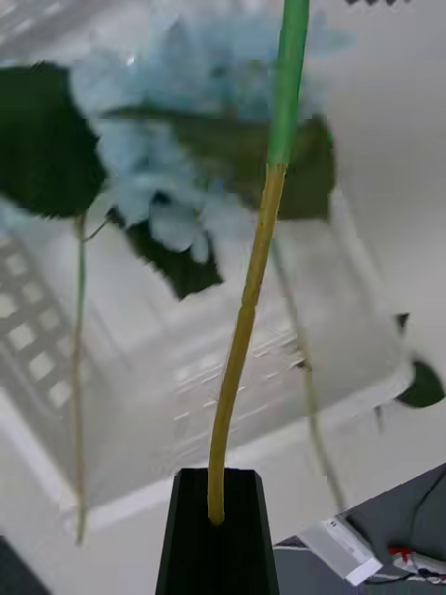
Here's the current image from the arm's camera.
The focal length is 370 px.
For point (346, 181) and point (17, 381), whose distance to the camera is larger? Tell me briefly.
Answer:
I think point (346, 181).
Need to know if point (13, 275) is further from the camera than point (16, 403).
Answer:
Yep.
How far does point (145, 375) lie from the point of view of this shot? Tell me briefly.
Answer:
It's 33.2 centimetres away.
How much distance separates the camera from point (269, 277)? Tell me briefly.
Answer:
32.1 centimetres from the camera.
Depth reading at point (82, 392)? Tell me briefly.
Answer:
It's 30.5 centimetres away.
